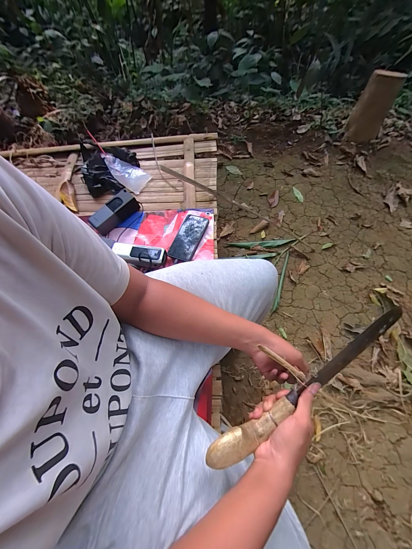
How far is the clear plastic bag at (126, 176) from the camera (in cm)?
80.9
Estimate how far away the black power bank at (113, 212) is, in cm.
72.2
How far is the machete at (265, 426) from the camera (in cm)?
34.3
